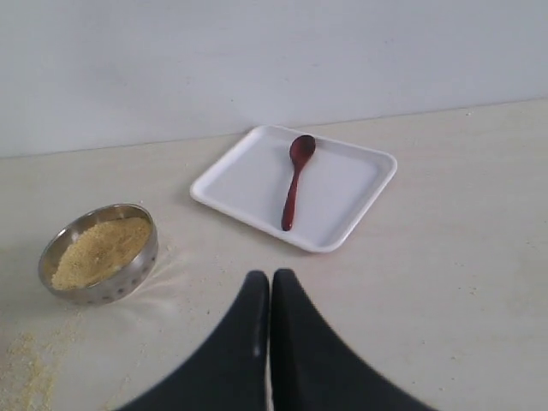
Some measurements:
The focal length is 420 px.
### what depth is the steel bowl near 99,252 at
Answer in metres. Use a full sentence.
The estimated depth of the steel bowl near 99,252 from the camera is 0.541 meters.

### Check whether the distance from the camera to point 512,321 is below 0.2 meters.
no

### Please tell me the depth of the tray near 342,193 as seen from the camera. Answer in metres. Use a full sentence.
In camera coordinates, the tray near 342,193 has a depth of 0.566 meters.

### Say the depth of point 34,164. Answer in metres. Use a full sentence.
The depth of point 34,164 is 0.815 meters.

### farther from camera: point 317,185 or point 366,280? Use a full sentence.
Looking at point 317,185 and point 366,280, the one further back is point 317,185.

